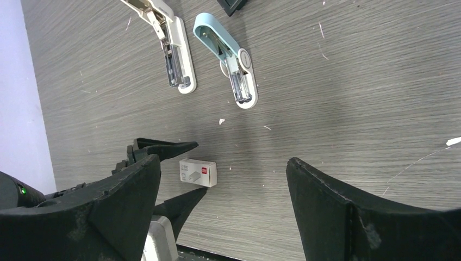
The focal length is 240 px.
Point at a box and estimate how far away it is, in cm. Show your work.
Position in the image: (197, 172)
Endpoints: (196, 184), (199, 160)
Size in the image = √((199 - 196)² + (184 - 160)²) = 24 px
True size ≈ 3.4 cm
Depth = focal length × true size / size in the image = 240 × 3.4 / 24 = 34.0 cm
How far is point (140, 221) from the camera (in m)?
0.12
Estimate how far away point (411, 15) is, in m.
0.19
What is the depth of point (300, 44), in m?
0.24
